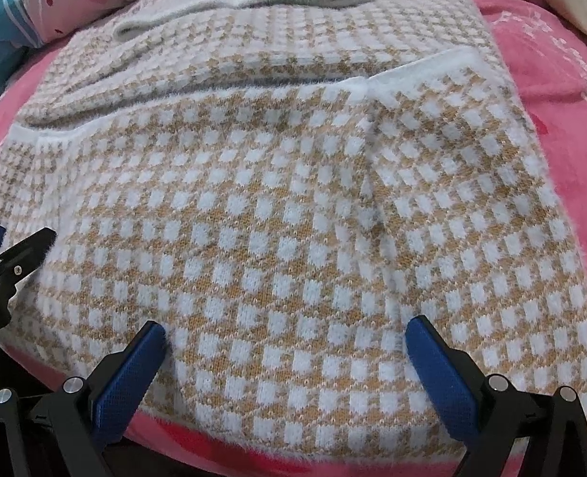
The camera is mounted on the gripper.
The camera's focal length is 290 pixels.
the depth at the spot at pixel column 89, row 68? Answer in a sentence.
From the lens, the spot at pixel column 89, row 68 is about 18.8cm away.

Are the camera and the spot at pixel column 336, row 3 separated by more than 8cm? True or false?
True

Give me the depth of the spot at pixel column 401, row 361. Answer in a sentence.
The spot at pixel column 401, row 361 lies at roughly 10.0cm from the camera.

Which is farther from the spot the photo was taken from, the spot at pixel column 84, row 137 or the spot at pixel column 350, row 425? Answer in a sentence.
As for the spot at pixel column 84, row 137 and the spot at pixel column 350, row 425, the farther away is the spot at pixel column 84, row 137.

